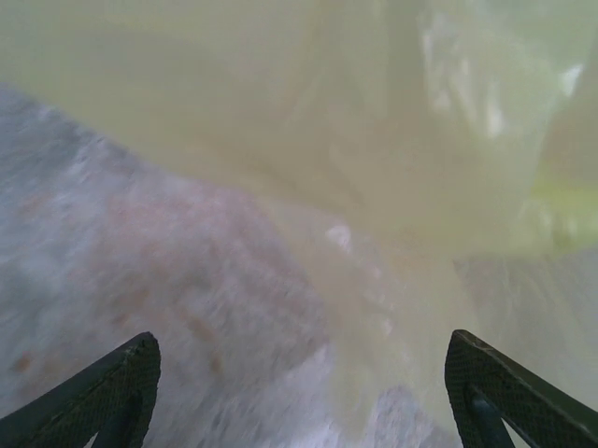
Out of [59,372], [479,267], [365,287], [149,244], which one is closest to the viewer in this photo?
[59,372]

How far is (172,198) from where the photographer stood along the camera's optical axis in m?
0.137

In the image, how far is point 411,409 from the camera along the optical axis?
0.156 m

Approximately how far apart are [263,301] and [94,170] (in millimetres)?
77

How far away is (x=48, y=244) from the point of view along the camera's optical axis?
0.113 metres

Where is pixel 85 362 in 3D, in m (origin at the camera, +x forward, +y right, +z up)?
(0.108, -0.063, -0.041)

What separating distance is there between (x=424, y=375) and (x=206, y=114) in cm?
15.1

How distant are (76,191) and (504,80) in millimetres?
291

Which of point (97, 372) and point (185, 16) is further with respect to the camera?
point (185, 16)

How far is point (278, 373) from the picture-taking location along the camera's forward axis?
13.4cm

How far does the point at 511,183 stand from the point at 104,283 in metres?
0.255

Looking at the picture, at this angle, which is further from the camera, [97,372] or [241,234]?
[241,234]

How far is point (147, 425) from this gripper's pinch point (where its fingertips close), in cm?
4.2

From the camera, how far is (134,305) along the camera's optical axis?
0.119 metres

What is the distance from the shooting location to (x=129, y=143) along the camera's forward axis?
0.446 feet

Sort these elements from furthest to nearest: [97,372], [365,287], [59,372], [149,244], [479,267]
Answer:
1. [479,267]
2. [365,287]
3. [149,244]
4. [59,372]
5. [97,372]

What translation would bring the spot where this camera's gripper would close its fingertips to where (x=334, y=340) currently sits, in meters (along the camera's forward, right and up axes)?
(0.054, 0.014, -0.014)

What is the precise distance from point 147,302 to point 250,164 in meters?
0.071

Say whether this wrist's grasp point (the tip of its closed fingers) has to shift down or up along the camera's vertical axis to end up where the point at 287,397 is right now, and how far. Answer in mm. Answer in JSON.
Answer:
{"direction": "down", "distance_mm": 30}

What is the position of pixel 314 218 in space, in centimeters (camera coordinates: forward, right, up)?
(16.5, 0.7, 0.3)

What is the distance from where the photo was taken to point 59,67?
13.3cm

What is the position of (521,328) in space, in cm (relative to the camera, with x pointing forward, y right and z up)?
(20.7, 12.8, -5.8)

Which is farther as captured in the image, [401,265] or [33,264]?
[401,265]

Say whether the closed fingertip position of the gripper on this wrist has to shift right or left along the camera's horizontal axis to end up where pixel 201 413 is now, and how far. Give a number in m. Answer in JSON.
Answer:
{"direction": "left", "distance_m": 0.033}

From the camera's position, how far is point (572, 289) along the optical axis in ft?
0.805

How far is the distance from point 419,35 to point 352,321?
0.647ft

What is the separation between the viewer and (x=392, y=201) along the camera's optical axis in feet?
0.637
